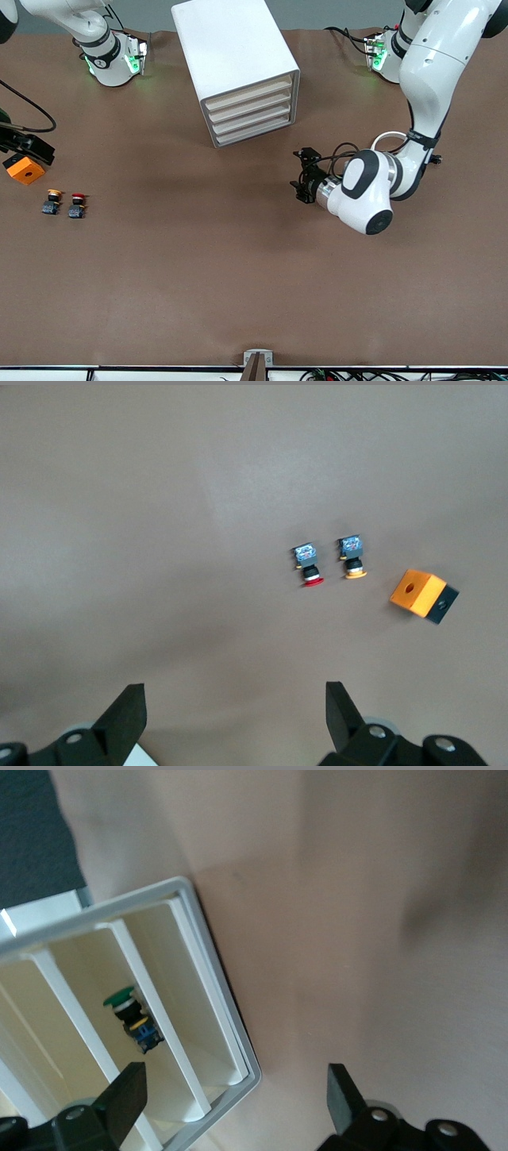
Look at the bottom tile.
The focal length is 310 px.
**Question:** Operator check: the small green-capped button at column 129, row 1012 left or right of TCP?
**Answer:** Left

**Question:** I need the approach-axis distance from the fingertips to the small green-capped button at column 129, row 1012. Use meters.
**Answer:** Around 0.205 m

